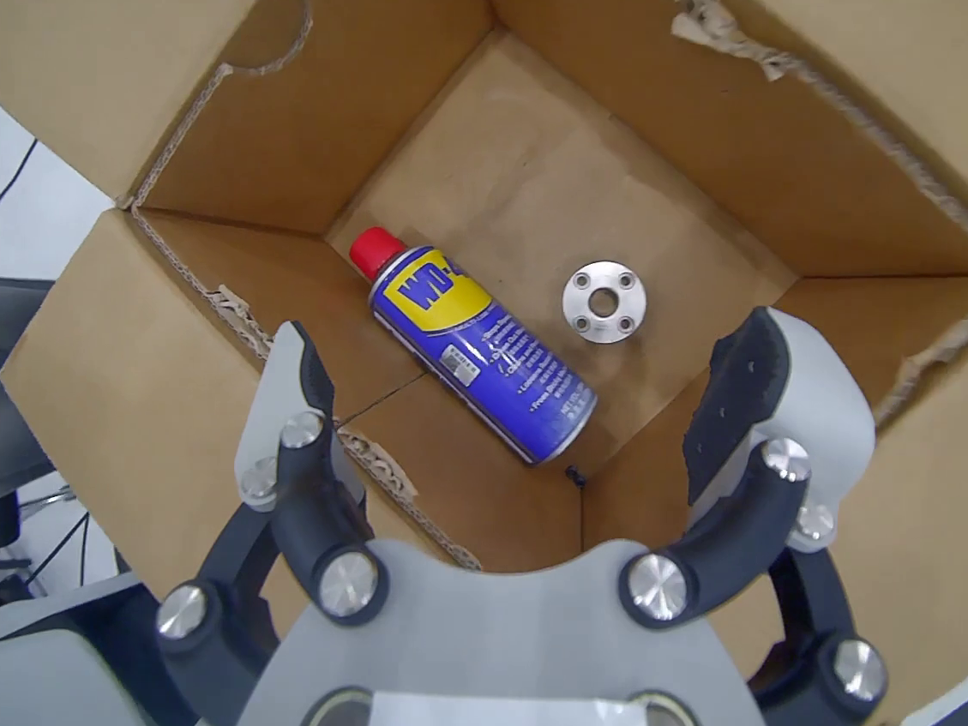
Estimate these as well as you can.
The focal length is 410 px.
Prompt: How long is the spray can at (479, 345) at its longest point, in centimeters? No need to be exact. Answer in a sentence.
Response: The longest side of the spray can at (479, 345) is approximately 20 cm.

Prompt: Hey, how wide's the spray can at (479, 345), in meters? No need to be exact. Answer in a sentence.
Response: For the spray can at (479, 345), the width is 0.06 m.

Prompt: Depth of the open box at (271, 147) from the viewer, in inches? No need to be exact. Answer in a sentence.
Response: The camera sees the open box at (271, 147) at a depth of 9 in.

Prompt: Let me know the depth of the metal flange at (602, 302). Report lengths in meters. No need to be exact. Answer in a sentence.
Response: The metal flange at (602, 302) has a depth from the camera of 0.29 m.

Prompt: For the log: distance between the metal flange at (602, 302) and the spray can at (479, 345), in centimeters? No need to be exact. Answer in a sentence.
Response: The spray can at (479, 345) lies at a distance from the metal flange at (602, 302) of about 9 cm.

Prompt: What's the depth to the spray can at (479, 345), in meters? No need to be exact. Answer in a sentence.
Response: The spray can at (479, 345) lies at roughly 0.26 m from the camera.

